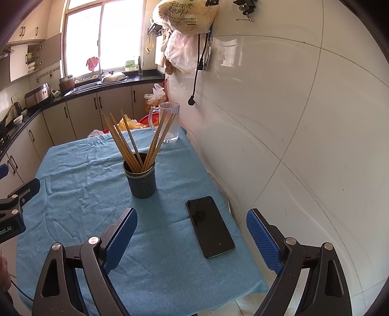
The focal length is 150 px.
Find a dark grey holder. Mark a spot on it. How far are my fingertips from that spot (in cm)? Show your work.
Where the fingertips would meet: pixel (192, 209), depth ≈ 12.9 cm
Dark grey holder: pixel (143, 181), depth ≈ 34.6 cm
Ahead = object depth - fingertip depth = 34.6 - 12.9 = 21.7 cm
Right of the fingertips ≈ -11.8 cm
Down from the fingertips ≈ -0.5 cm
Straight-line distance = √(ahead² + right² + down²) = √(21.7² + (-11.8)² + (-0.5)²) = 24.7 cm
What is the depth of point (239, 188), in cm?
53.4
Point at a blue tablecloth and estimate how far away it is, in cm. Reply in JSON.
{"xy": [79, 175], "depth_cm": 41.5}
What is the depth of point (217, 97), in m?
0.55
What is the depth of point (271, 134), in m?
0.34
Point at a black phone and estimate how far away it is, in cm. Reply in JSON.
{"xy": [209, 225], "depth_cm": 34.5}
